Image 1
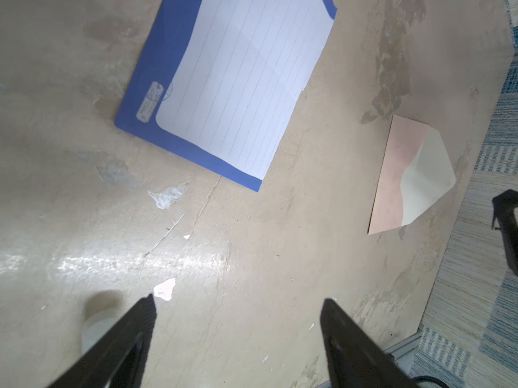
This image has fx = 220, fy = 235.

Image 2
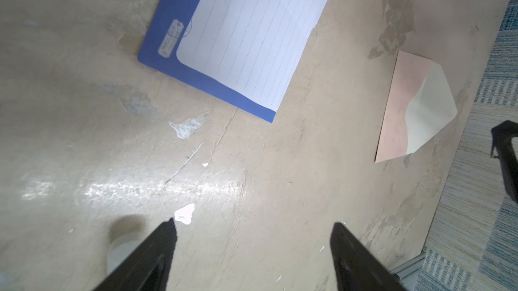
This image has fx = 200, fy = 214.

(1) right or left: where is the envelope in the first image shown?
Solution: Right
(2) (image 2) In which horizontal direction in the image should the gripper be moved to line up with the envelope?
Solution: Right
